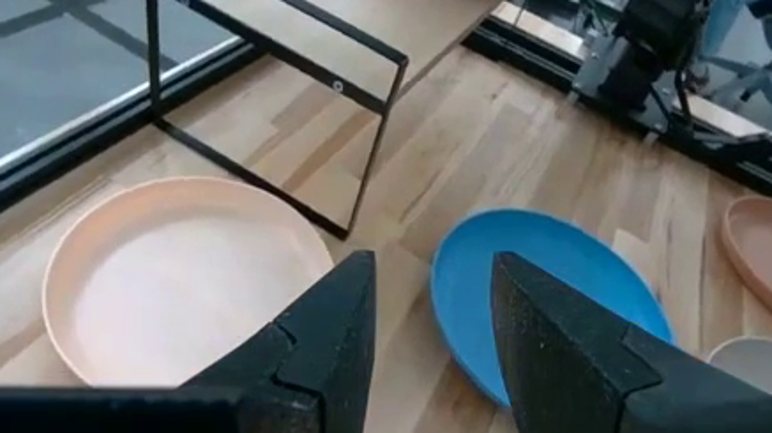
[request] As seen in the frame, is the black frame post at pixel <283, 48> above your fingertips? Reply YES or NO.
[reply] YES.
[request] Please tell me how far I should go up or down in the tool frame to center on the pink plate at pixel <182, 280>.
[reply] 14.9cm down.
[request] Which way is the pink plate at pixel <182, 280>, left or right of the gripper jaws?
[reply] Left.
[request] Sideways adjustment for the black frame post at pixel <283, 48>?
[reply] 8.2cm left.
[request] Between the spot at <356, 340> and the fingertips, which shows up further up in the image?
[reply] The fingertips.
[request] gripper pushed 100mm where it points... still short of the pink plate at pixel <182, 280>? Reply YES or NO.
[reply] YES.
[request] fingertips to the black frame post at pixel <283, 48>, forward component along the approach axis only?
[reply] 29.3cm.
